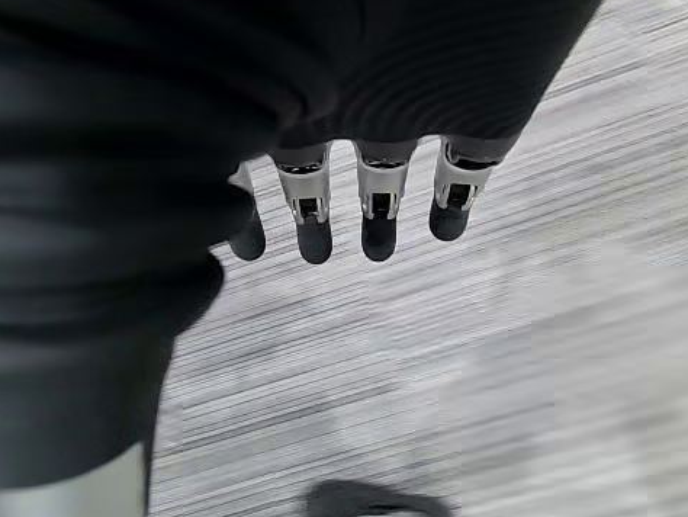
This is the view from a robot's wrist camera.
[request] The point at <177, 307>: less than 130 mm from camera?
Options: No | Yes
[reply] Yes
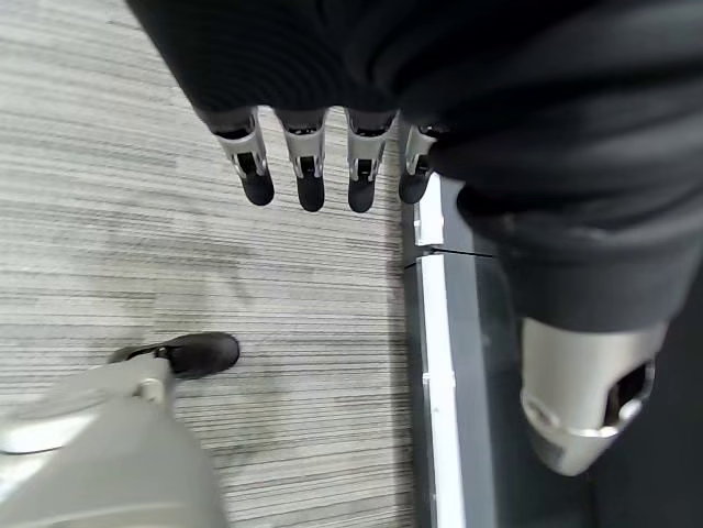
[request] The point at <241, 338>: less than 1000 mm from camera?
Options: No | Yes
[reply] Yes
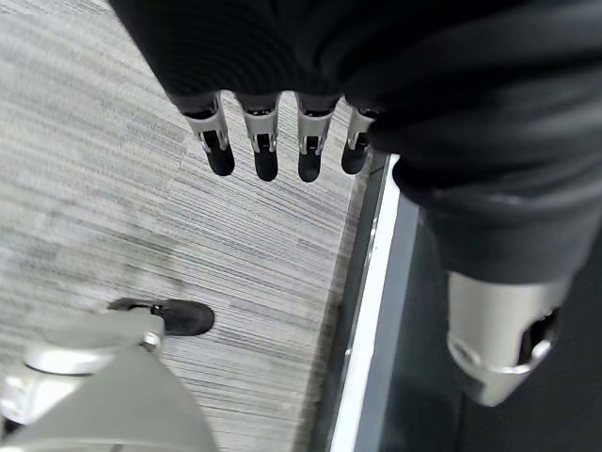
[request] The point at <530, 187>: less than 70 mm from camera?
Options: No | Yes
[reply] Yes
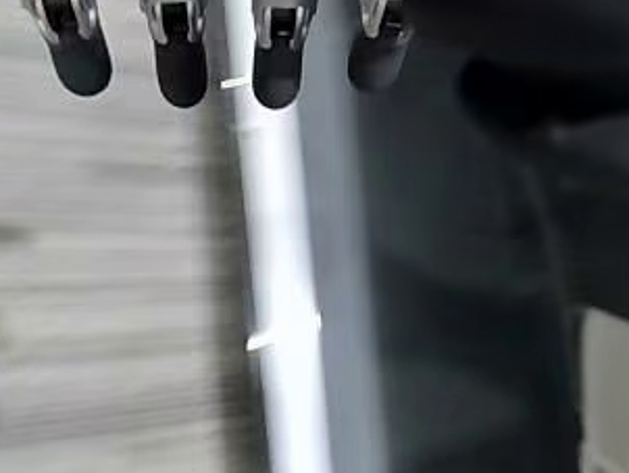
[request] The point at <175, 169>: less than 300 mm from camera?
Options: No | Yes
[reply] No
